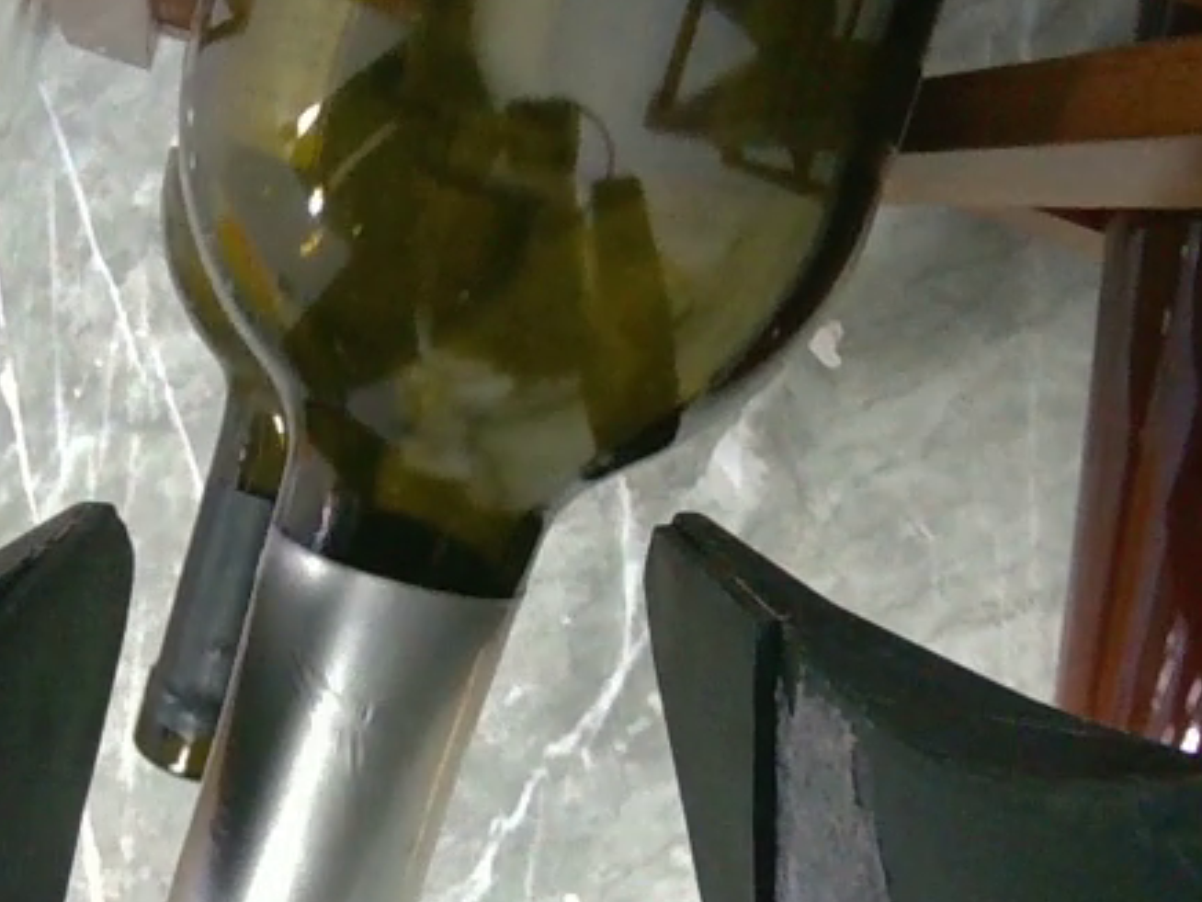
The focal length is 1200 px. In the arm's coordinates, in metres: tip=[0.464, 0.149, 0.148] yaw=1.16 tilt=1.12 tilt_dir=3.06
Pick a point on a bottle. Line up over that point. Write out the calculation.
Bottle: pixel (561, 28)
Spot straight below the gripper: (386, 544)
Gap right in the image ≈ 0.046 m
Gap up in the image ≈ 0.041 m
Image right, in the arm's axes = (cos(yaw), sin(yaw)) = (cos(1.16), sin(1.16)) = (0.399, 0.917)
Image up, in the arm's axes = (-sin(yaw), cos(yaw)) = (-0.917, 0.399)
Move = gap right · image right + gap up · image up = 0.046 · (0.399, 0.917) + 0.041 · (-0.917, 0.399) = (-0.019, 0.059) m
New position = tip + move = (0.464, 0.149) + (-0.019, 0.059) = (0.445, 0.208) m
Length of the move = √((-0.019)² + 0.059²) = 0.062 m
Already lined up (within 0.02 m)? 0.062 ≥ 0.02, so no
